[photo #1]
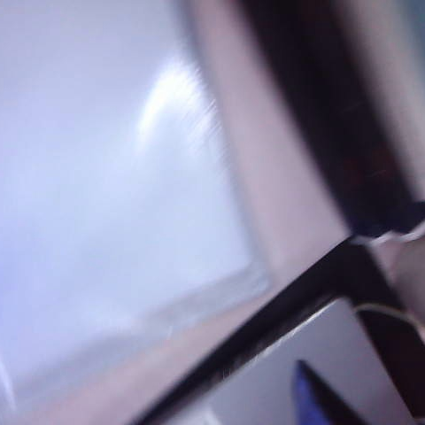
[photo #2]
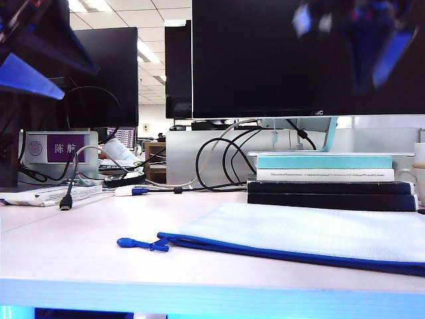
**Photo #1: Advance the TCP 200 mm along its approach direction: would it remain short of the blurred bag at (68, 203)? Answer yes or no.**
No

